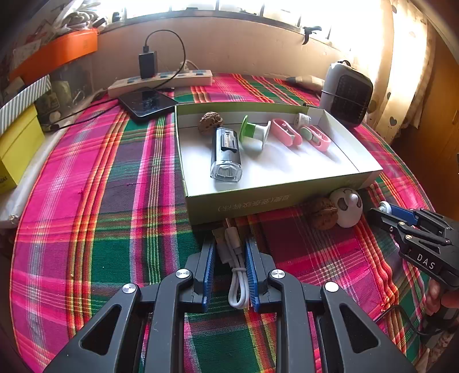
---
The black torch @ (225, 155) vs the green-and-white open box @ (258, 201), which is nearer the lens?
Closer: the green-and-white open box
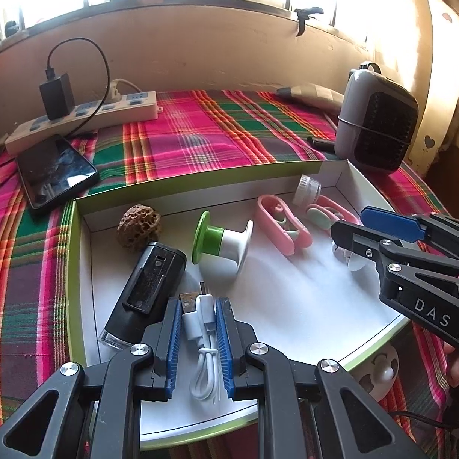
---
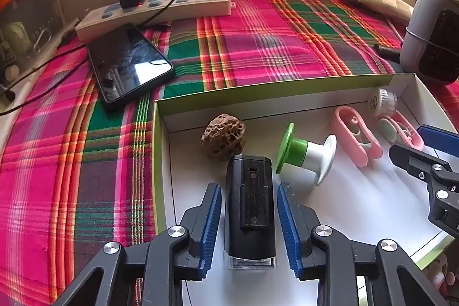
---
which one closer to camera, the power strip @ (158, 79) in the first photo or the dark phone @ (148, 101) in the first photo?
The closer one is the dark phone.
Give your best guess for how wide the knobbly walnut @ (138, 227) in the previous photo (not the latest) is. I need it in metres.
That'd be about 0.026 metres.
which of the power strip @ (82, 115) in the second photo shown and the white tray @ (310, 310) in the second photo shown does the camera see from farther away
I think the power strip.
